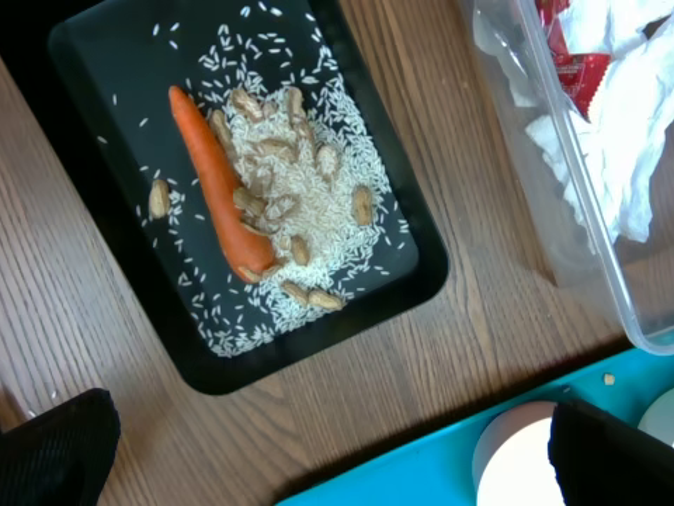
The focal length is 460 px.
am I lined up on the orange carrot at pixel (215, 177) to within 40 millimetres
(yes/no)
No.
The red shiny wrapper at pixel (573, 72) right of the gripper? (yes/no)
Yes.
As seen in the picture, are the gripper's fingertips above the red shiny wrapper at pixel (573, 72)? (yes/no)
No.
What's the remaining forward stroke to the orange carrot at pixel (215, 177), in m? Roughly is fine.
0.22 metres.
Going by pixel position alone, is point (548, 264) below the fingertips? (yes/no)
No.
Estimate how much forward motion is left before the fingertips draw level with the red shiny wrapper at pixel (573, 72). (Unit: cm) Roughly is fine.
21 centimetres.
